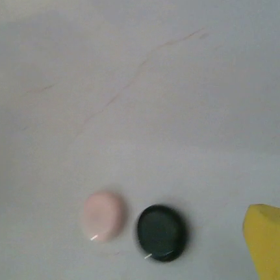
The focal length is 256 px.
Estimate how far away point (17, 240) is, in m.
0.34
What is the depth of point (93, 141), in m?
0.33
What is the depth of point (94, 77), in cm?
36.3
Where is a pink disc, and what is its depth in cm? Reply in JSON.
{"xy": [102, 216], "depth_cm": 27.4}
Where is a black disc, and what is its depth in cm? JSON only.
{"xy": [162, 232], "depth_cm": 22.4}
